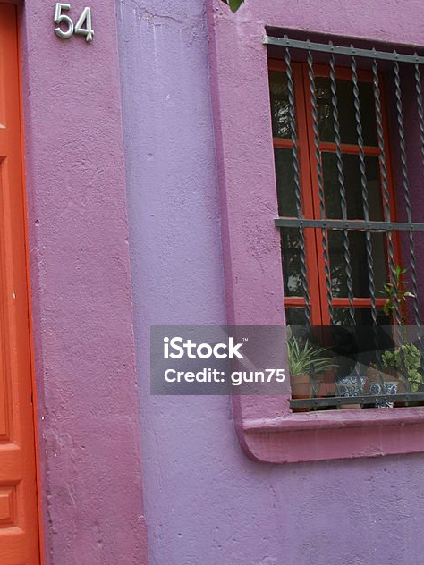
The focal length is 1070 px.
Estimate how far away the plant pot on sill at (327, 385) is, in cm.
506.2
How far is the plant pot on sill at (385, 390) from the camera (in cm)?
513.7
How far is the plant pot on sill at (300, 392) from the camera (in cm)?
495.7
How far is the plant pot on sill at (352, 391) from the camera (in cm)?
509.8
